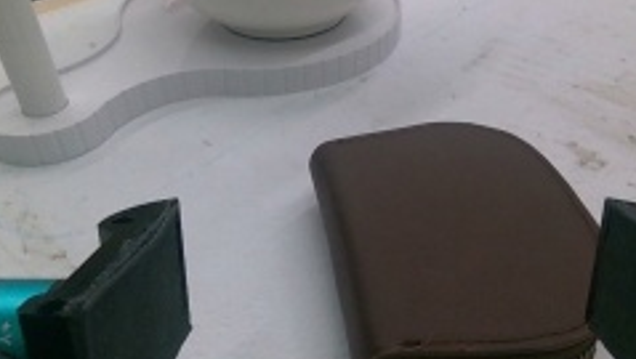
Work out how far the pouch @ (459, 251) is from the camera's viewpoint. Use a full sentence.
Along the camera's viewing axis, the pouch @ (459, 251) is 0.179 m out.
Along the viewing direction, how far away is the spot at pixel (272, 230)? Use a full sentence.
The spot at pixel (272, 230) lies at roughly 0.227 m from the camera.
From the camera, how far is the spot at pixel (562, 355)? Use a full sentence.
From where the picture was taken, the spot at pixel (562, 355) is about 0.155 m away.
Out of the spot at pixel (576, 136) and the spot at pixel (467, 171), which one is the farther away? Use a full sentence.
Between the spot at pixel (576, 136) and the spot at pixel (467, 171), the one lying at greater depth is the spot at pixel (576, 136).
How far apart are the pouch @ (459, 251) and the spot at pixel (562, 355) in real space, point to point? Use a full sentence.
The segment joining the pouch @ (459, 251) and the spot at pixel (562, 355) has a length of 0.043 m.
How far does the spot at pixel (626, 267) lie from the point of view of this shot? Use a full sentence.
The distance between the lens and the spot at pixel (626, 267) is 0.095 m.
